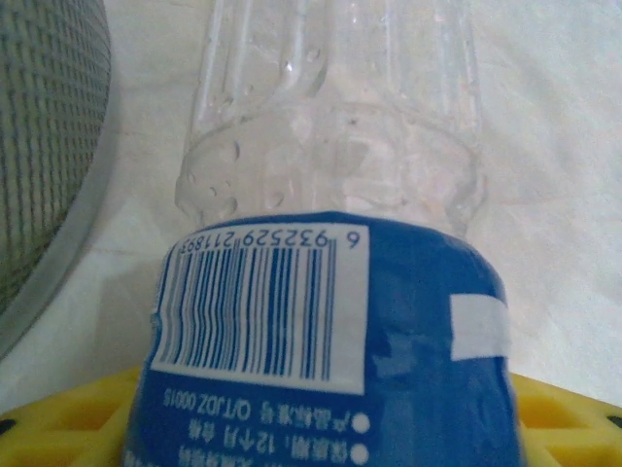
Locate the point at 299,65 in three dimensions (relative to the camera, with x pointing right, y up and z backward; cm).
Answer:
(-0.2, 6.0, -13.4)

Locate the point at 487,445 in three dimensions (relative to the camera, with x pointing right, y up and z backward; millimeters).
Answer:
(25, -28, -51)

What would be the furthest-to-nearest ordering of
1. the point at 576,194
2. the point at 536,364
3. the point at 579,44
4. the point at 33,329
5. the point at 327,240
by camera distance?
the point at 579,44 > the point at 576,194 > the point at 536,364 > the point at 33,329 > the point at 327,240

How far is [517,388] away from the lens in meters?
0.071

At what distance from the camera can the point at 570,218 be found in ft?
0.466

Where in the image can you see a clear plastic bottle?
[330,322]

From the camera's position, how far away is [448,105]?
0.147m

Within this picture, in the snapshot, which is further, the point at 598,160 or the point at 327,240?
the point at 598,160

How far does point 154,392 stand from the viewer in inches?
2.19

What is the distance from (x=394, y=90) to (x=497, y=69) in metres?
0.052

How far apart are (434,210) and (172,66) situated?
97mm

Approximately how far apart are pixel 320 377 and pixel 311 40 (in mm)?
128

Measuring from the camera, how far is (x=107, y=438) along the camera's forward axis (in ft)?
0.187

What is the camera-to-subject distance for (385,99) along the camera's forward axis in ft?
0.456

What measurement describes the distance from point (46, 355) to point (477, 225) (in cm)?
13.1

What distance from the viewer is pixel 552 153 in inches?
5.93

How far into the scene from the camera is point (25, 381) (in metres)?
0.086

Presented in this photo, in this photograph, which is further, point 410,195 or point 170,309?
point 410,195
